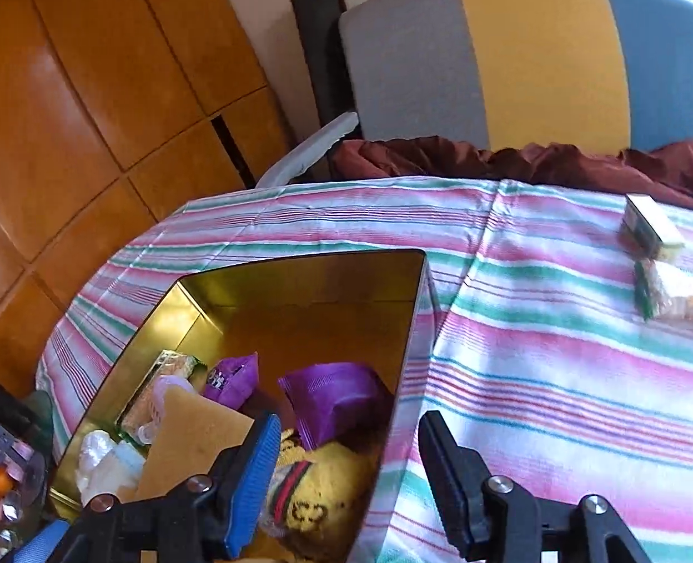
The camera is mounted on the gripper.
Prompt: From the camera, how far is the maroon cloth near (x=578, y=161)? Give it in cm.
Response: About 30.4 centimetres.

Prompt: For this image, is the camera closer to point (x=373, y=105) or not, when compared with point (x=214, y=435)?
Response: No.

